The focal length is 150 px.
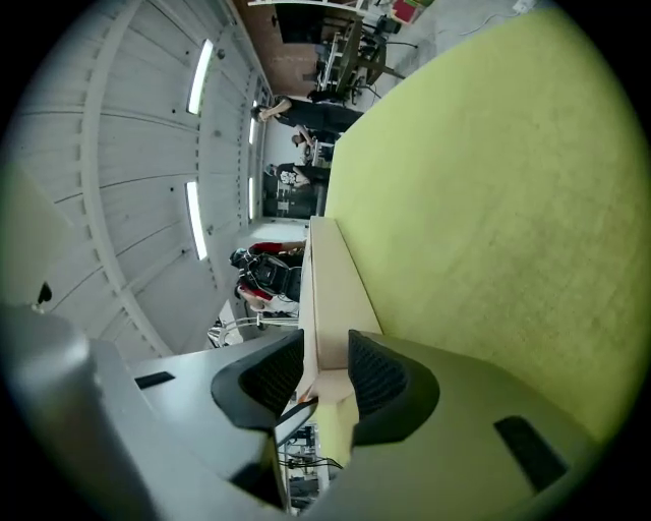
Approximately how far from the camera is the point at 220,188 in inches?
121.18

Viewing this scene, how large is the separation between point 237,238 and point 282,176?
2.649m

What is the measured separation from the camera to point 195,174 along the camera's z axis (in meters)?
2.100

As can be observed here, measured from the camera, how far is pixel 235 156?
3.434 metres

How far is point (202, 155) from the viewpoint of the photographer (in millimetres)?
2141

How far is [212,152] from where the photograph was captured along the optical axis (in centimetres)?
239.1

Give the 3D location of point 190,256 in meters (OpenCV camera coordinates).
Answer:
(-2.481, -0.025, 2.318)

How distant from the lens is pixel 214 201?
293.2 centimetres

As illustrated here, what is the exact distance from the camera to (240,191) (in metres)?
4.219

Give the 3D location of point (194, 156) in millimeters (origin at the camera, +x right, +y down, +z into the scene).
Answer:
(-2300, -1803, 1930)

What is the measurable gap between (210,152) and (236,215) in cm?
210.1

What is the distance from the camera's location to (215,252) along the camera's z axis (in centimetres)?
320.8

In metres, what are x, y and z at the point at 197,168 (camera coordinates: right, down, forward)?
(-2.336, -1.651, 2.110)

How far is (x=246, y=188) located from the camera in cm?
428.3
